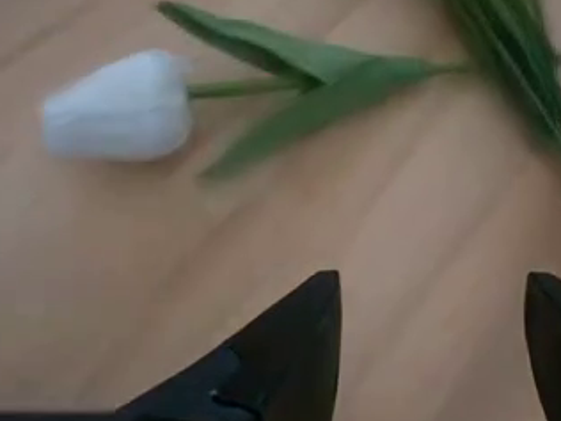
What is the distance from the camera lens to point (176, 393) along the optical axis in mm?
66

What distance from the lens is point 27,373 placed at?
17.5 cm

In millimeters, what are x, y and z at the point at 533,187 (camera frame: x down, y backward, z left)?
(-9, -216, -101)

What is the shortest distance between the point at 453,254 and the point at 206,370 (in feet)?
0.486

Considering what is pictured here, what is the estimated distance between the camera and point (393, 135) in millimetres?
219

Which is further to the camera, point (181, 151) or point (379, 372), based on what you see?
point (181, 151)

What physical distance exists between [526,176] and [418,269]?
0.210 feet

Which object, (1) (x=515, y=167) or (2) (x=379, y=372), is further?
(1) (x=515, y=167)

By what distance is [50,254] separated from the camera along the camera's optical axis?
189mm

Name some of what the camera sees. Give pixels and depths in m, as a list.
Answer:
- soft white tulip (119, 109): 0.181 m

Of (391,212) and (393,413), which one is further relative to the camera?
(391,212)

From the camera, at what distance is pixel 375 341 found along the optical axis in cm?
18.6

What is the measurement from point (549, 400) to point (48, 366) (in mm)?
139

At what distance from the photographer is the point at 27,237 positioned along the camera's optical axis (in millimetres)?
191

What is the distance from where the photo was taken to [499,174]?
0.217 meters

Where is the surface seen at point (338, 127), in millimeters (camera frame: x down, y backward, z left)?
(-32, -218, -23)

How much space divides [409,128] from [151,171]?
96mm

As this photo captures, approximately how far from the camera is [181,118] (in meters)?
0.193
